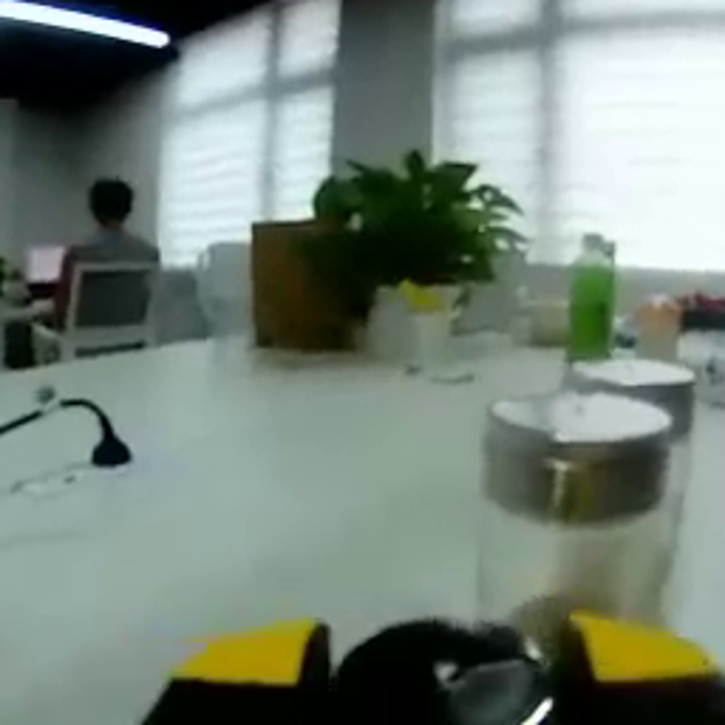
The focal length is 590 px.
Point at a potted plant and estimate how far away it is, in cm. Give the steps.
Pixel: (429, 227)
Endpoints: (332, 286), (473, 182)
Apparent size = √((473 - 332)² + (286 - 182)²) = 175 px
Real size ≈ 32.0 cm
Depth = focal length × real size / apparent size = 590 × 32.0 / 175 = 107.9 cm
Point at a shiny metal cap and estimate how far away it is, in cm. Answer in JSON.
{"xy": [567, 457], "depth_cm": 15.0}
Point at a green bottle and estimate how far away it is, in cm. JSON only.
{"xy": [593, 270], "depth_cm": 80.1}
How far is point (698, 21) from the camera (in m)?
2.09
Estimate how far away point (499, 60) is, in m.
2.58
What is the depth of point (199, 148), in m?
3.69
